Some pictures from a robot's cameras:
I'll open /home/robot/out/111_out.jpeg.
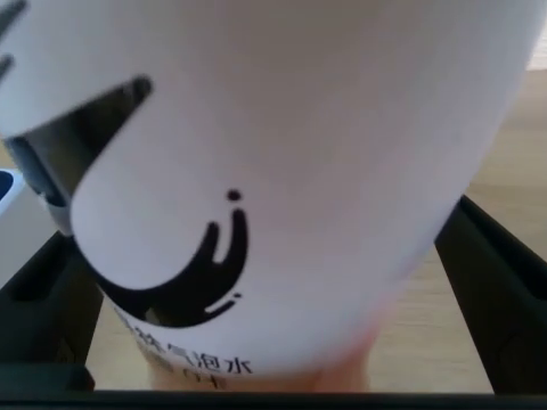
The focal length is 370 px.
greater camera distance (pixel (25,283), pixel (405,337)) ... pixel (405,337)
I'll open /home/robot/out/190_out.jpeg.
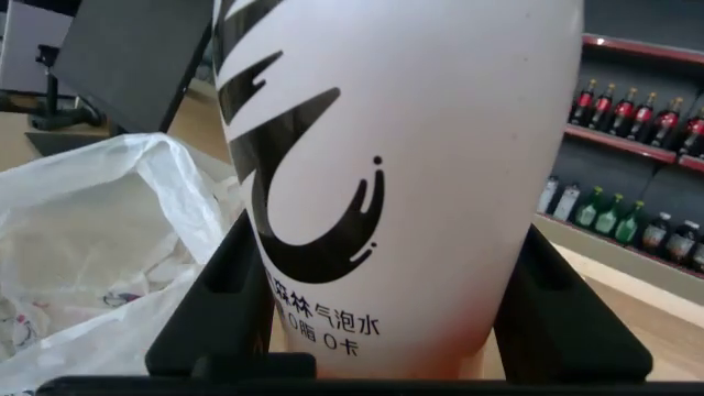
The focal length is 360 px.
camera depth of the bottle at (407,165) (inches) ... 2.3
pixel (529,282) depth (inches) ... 3.2
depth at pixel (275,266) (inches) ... 3.0
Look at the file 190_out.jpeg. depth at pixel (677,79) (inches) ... 50.8
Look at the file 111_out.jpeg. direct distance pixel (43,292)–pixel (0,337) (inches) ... 0.5
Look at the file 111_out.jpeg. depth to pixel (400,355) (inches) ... 6.5
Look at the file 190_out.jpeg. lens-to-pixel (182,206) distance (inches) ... 15.0
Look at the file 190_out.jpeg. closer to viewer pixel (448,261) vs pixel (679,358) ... pixel (448,261)
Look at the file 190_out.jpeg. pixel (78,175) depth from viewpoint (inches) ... 15.4
